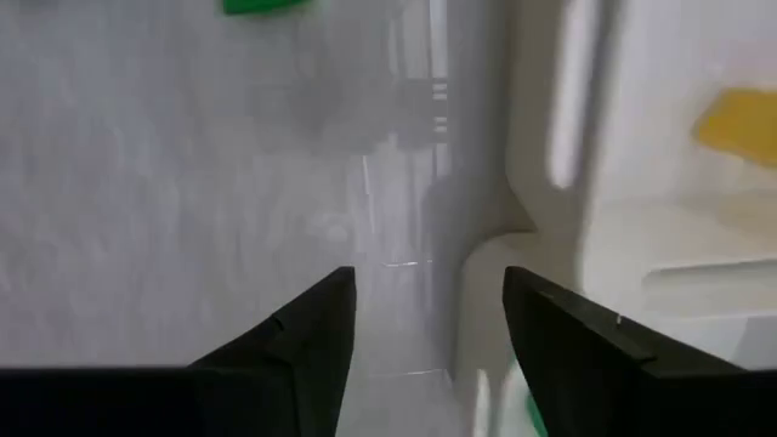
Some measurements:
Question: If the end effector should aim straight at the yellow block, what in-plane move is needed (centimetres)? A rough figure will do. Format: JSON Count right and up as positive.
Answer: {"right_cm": 14, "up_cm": 4}

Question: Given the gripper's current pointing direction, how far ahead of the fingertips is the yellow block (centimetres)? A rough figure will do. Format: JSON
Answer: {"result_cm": 8}

